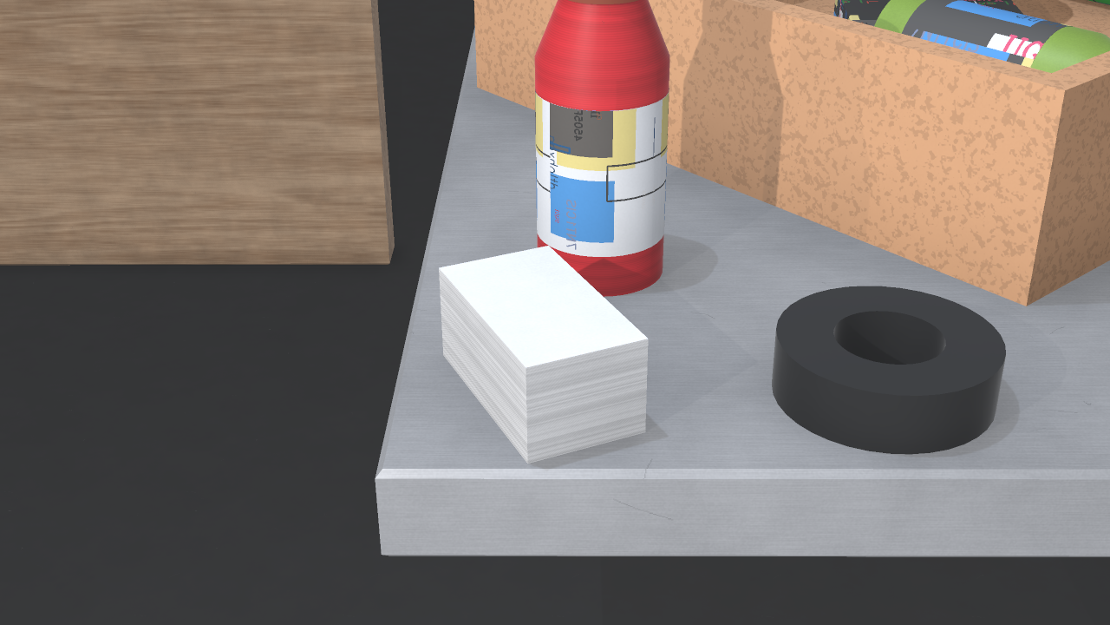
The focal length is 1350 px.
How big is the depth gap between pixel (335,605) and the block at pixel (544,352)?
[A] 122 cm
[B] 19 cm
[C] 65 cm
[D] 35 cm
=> [A] 122 cm
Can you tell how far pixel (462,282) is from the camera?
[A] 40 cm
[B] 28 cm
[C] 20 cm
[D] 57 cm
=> [A] 40 cm
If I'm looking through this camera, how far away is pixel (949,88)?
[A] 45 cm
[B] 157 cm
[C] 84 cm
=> [A] 45 cm
